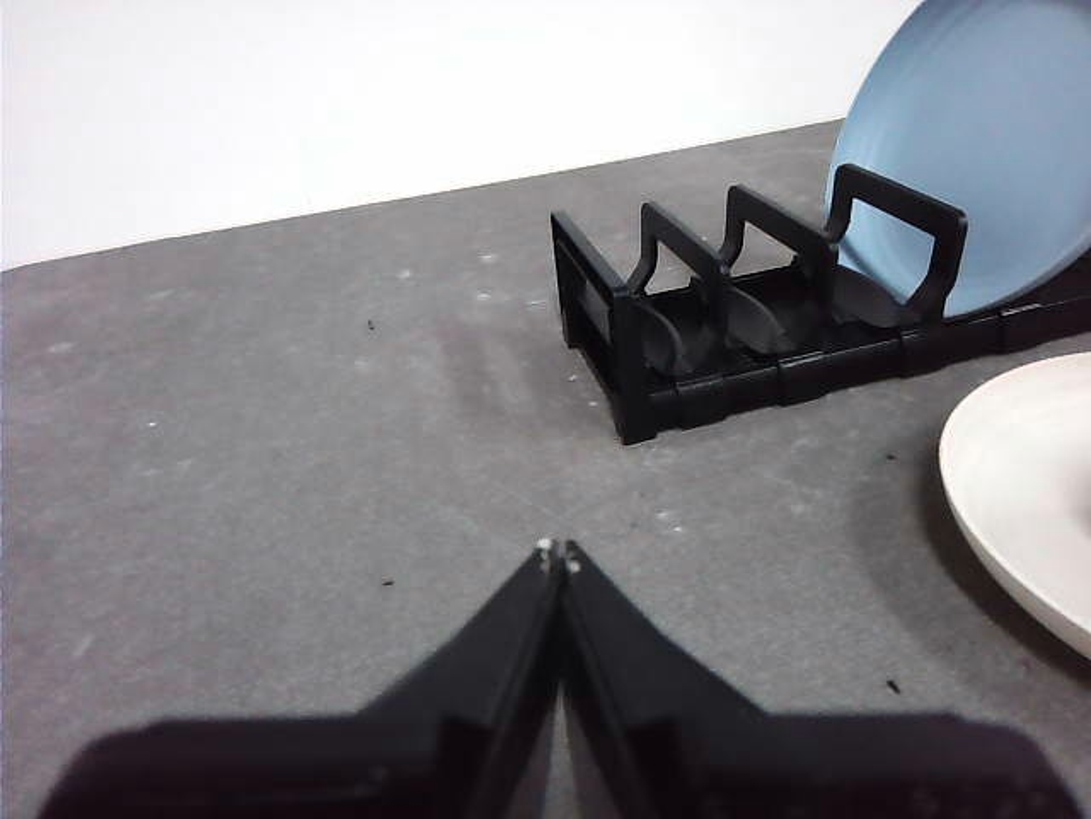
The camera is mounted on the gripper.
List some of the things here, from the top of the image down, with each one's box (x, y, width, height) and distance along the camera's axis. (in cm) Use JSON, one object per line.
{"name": "light blue plate", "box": [830, 0, 261, 317], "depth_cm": 41.5}
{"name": "black dish rack", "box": [551, 164, 540, 280], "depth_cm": 38.6}
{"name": "white plate", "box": [939, 353, 152, 304], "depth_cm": 31.6}

